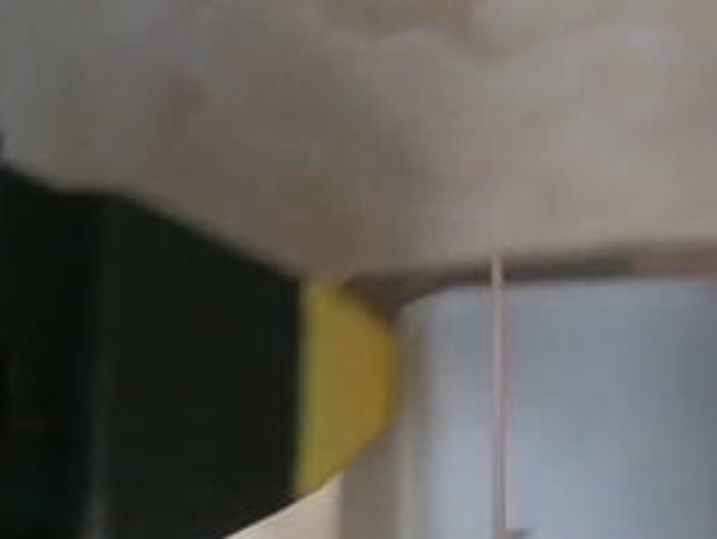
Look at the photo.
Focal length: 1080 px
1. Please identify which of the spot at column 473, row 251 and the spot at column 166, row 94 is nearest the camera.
the spot at column 473, row 251
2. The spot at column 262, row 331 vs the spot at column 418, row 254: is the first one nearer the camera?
yes
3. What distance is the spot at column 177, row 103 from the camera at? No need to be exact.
9 in
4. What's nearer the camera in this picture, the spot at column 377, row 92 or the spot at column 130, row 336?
the spot at column 130, row 336
